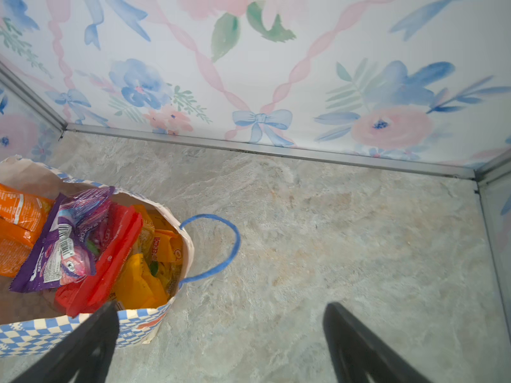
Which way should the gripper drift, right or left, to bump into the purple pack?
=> left
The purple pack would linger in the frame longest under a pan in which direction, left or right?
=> left
